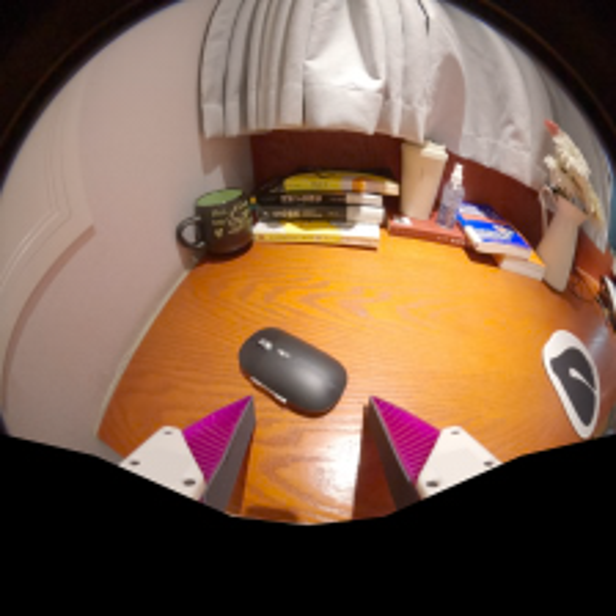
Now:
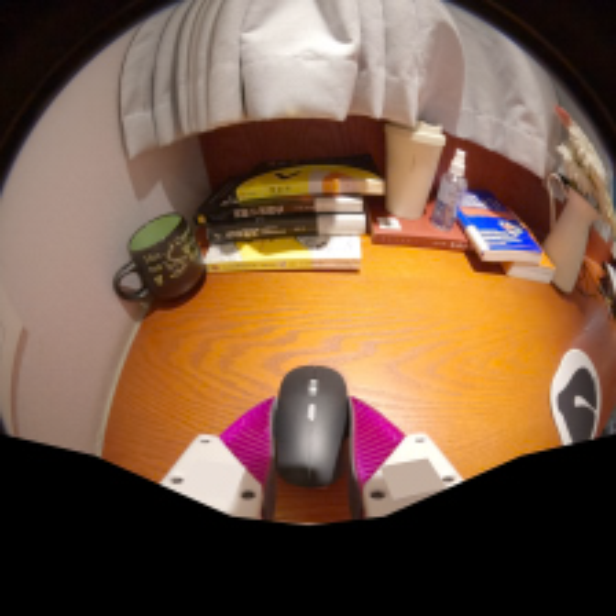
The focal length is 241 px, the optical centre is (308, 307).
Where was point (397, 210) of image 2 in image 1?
[408, 211]
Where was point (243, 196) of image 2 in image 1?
[289, 186]
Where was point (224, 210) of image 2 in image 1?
[272, 195]
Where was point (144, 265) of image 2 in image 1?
[209, 218]
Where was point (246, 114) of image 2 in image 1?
[304, 122]
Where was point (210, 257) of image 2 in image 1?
[258, 228]
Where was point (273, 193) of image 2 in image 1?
[314, 187]
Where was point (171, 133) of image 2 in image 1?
[238, 127]
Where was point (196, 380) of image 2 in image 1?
[242, 309]
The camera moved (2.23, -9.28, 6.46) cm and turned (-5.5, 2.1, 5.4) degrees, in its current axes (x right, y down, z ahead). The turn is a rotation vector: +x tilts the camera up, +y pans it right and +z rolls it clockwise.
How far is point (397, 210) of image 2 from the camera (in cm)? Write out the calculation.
In image 1: (408, 211)
Lens distortion: too large to triangulate
Depth ≈ 34.0 cm
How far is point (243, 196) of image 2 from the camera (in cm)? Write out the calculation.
In image 1: (289, 186)
Lens distortion: too large to triangulate
Depth ≈ 30.7 cm
